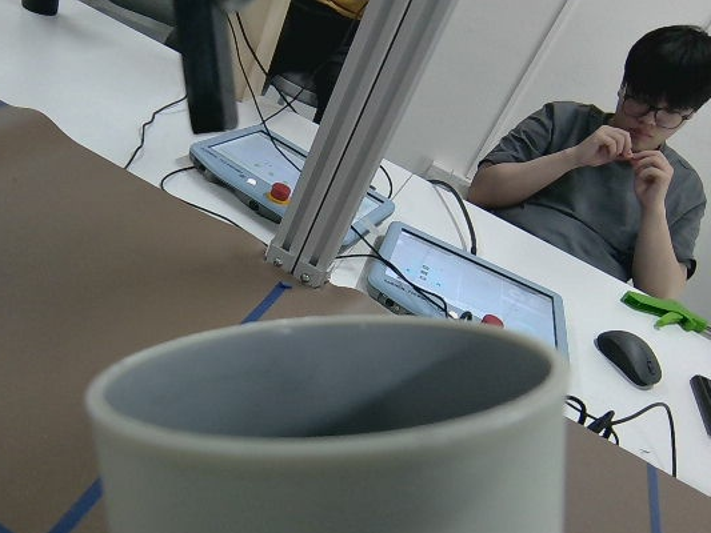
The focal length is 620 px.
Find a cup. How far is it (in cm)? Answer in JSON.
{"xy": [342, 477], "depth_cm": 8.3}
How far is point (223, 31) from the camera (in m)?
0.287
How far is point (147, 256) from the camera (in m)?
0.588
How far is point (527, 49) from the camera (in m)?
2.162
